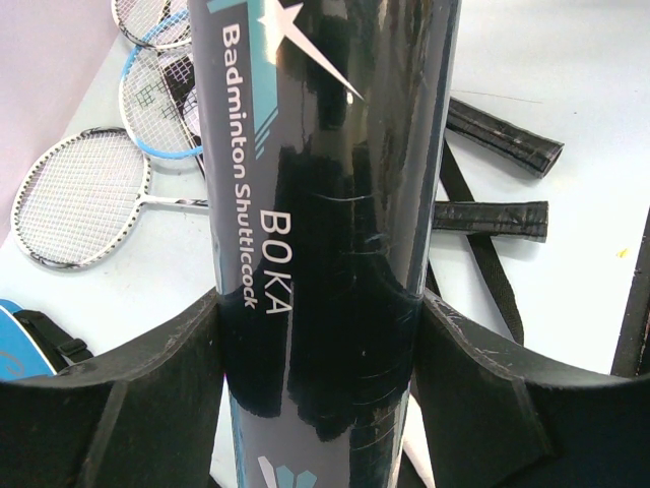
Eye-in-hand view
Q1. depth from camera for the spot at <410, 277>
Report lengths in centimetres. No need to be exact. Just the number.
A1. 11

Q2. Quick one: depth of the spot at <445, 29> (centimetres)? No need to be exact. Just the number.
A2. 8

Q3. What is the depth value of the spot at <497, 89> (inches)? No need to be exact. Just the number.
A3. 14

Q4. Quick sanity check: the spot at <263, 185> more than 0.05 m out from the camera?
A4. yes

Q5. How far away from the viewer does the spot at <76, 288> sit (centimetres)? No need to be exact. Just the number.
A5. 47

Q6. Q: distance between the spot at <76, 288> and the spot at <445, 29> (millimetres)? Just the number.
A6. 511

